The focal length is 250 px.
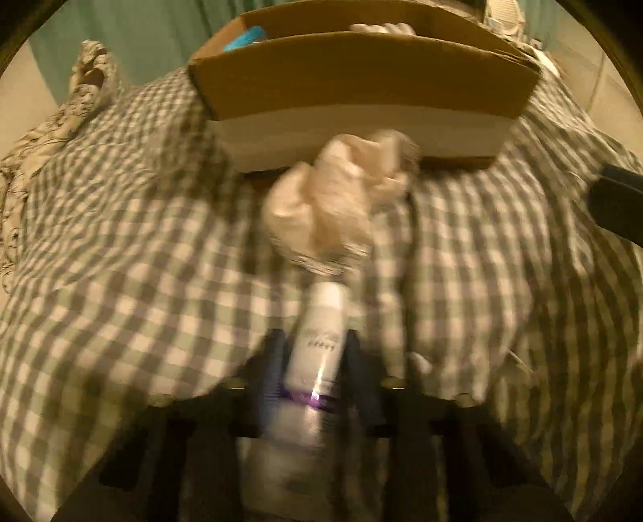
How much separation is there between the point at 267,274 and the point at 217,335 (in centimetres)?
5.2

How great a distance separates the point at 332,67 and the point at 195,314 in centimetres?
13.8

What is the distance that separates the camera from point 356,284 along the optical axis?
13.3 cm

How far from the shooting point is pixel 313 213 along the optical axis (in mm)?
116

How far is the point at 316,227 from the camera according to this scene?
119 mm

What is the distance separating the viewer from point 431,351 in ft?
0.374

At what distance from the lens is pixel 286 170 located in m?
0.153

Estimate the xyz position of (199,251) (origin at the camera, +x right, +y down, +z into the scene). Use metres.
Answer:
(-0.069, -0.014, 0.140)

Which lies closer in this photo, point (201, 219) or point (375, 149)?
point (375, 149)

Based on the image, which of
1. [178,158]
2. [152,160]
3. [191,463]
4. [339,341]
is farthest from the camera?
[152,160]

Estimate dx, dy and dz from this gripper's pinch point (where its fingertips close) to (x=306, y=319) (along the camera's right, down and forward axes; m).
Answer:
(-0.002, -0.014, -0.016)

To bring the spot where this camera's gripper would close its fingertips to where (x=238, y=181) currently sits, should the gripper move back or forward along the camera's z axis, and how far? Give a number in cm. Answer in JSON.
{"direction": "forward", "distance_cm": 5.0}

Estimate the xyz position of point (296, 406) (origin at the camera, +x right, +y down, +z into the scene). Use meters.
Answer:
(-0.006, 0.051, 0.085)

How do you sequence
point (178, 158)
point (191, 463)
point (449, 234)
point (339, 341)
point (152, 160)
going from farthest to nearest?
point (152, 160)
point (178, 158)
point (449, 234)
point (339, 341)
point (191, 463)

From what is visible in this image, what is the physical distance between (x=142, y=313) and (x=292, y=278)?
85mm

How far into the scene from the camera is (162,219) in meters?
0.133

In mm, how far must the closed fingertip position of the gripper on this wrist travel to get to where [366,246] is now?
59

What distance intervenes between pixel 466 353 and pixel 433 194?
0.104 metres

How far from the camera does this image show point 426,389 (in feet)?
0.348

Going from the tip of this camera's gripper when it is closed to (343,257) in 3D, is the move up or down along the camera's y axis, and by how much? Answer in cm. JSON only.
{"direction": "up", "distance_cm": 4.4}

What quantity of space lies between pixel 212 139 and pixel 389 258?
0.626 ft

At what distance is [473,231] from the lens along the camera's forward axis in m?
0.136

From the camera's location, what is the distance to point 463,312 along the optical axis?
116 millimetres

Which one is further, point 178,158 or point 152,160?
point 152,160

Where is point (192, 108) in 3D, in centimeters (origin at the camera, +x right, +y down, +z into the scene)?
(-13.6, -18.9, 21.0)

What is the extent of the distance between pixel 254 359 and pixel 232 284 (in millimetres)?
59

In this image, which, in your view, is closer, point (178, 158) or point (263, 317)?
point (263, 317)
